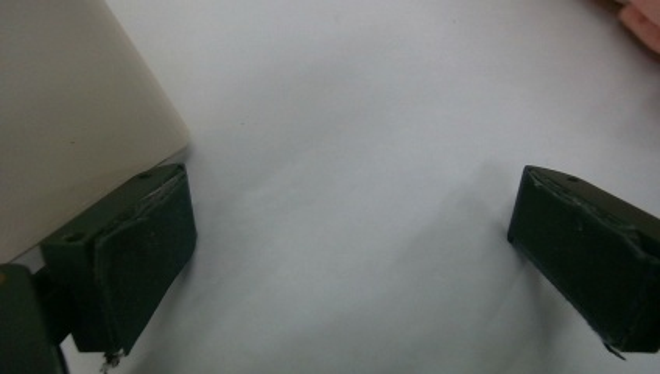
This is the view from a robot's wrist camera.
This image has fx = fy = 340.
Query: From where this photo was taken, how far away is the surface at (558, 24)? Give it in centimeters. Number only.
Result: 13.4
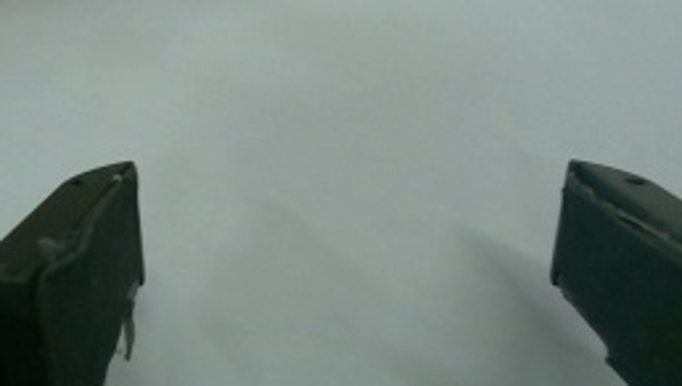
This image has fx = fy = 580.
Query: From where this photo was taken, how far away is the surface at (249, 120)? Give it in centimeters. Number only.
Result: 13.3
